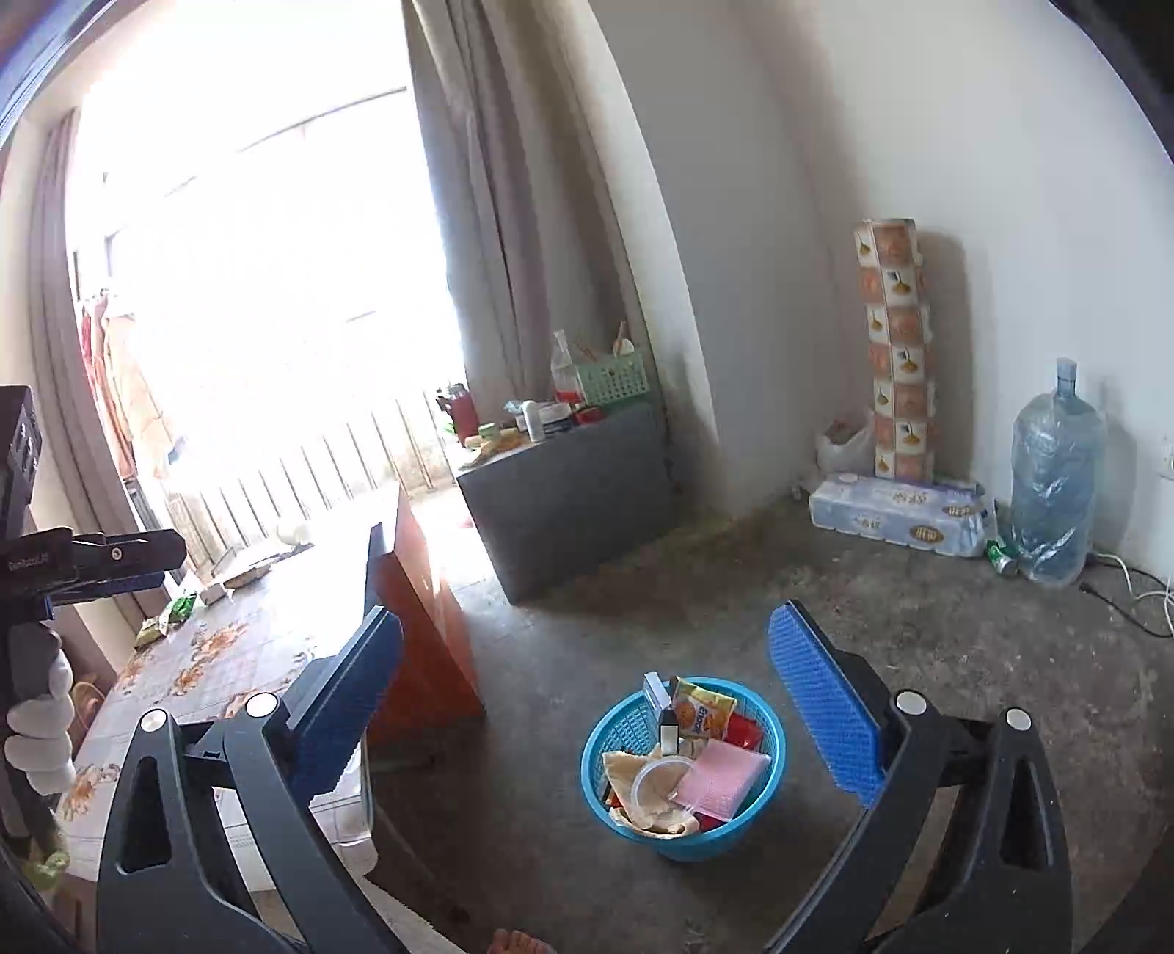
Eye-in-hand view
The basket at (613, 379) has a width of 12 cm.
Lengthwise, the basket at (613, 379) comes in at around 19 cm.
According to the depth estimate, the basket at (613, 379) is 123 cm from the camera.
